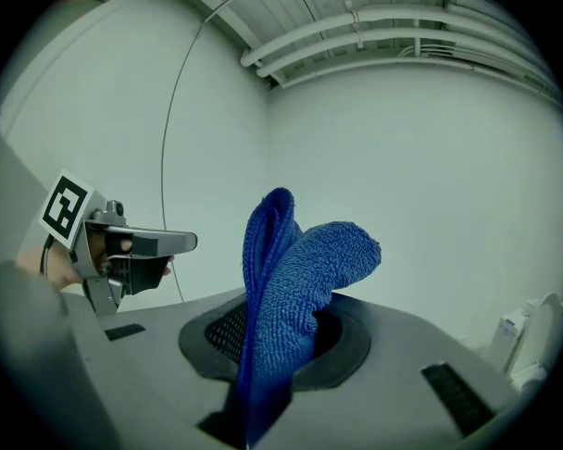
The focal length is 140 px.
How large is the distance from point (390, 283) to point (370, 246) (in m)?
0.937

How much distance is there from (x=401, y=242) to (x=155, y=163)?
1.283m

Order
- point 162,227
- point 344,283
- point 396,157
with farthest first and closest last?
1. point 396,157
2. point 162,227
3. point 344,283

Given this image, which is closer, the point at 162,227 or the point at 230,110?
the point at 162,227

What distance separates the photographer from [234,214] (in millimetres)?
828

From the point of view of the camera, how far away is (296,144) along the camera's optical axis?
3.411 feet

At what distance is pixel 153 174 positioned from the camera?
1.325 feet

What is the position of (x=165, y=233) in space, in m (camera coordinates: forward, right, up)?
(0.132, -0.132, -0.011)

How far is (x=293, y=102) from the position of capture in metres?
1.062

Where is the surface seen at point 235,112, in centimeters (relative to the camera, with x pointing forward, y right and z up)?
(78.8, -31.8, 78.6)

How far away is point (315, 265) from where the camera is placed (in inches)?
2.65

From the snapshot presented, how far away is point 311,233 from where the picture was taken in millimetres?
81

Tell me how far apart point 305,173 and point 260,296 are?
41.02 inches

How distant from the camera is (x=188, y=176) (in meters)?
0.547

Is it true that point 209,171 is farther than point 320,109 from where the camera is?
No

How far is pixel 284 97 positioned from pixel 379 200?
4.299 feet

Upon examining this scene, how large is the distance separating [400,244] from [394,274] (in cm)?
18.2

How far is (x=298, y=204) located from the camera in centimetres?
102.2

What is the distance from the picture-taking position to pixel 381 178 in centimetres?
74.6

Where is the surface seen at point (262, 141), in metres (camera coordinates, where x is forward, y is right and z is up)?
(1.111, -0.165, 0.738)

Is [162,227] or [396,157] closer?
[162,227]

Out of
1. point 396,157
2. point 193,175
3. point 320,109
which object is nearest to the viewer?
point 193,175
